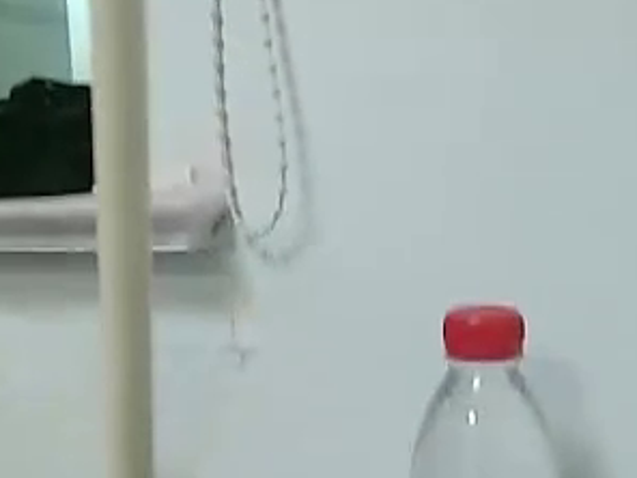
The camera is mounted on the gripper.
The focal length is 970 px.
Query: With the least rotation, the arm should get the red cap at (478,332) off the edge of the image. Should the camera yaw right or left?
Result: left
Query: If objects were handed over in order from the top of the image to the bottom, which of the red cap at (478,332) or the bottle at (485,472) would be handed over last?
Result: the bottle
